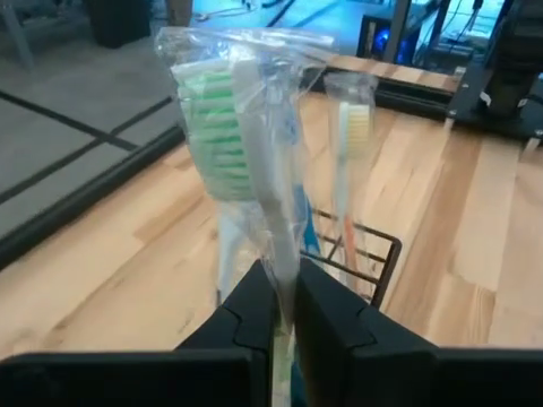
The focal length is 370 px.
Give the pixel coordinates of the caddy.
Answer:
(368, 254)

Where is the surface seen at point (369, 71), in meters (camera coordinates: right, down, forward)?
(0.180, -0.243, 0.688)

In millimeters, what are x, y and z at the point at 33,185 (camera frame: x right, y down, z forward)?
(-1173, -87, 1731)

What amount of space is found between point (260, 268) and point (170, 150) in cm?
42.9

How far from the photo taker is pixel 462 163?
1.574 feet

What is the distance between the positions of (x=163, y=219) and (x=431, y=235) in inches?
11.07

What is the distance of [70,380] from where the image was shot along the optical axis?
3.4 cm

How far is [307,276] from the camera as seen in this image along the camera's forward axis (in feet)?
0.301

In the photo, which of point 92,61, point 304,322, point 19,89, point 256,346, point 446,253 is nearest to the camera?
point 256,346

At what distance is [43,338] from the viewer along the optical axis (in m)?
0.284

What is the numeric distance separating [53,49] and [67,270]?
3.626m

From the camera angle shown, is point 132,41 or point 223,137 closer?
point 223,137

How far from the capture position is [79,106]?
2356 millimetres

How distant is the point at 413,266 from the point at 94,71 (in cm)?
308.3

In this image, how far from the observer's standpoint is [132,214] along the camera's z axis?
0.398 m

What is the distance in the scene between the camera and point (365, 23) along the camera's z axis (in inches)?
89.35

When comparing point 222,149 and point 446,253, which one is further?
point 446,253

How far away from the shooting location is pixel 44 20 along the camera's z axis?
303.8cm
